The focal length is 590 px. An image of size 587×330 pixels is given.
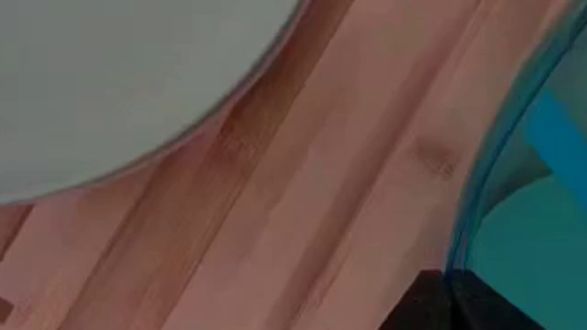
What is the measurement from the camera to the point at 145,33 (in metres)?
0.177

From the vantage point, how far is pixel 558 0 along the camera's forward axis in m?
0.192

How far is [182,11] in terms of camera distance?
0.579 ft

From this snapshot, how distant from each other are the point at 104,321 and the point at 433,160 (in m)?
0.117

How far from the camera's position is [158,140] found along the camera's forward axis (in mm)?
158

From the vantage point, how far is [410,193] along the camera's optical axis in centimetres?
19.0

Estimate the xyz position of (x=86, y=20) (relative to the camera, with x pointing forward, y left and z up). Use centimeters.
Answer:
(18.0, 5.7, 4.0)

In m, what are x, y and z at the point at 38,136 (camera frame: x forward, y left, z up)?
(0.173, 0.067, 0.007)

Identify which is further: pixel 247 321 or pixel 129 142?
pixel 247 321

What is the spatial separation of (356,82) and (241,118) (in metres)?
0.039

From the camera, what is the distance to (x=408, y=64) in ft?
0.633

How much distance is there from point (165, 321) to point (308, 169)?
0.217ft

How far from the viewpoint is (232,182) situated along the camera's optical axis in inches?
7.66

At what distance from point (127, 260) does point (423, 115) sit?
10.5cm

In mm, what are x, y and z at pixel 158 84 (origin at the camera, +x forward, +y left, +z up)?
(172, 36, 22)

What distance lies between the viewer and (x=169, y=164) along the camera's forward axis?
0.645 feet

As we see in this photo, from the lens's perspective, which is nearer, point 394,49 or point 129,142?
point 129,142

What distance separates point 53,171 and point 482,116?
12.8cm

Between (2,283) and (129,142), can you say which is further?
(2,283)

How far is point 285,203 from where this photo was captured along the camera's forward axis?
19.3cm
